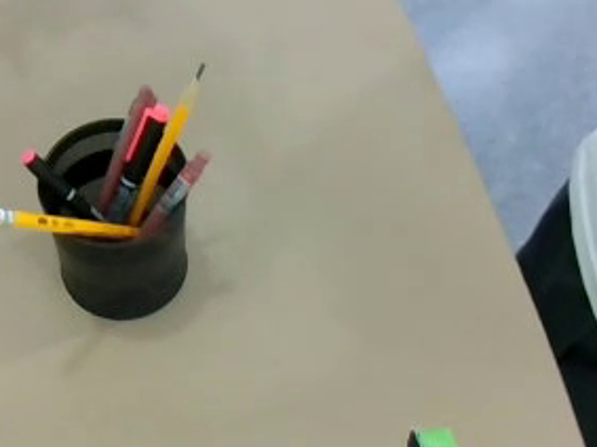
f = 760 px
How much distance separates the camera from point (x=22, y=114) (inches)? 21 inches, roughly.
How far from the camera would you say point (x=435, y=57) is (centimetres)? Roughly 196 centimetres.
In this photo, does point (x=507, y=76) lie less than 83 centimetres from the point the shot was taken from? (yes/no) no
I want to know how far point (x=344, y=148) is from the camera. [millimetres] 556 millimetres or so.
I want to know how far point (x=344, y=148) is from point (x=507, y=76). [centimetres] I get 153 centimetres.
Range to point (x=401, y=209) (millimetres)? Roughly 536 millimetres from the viewpoint.
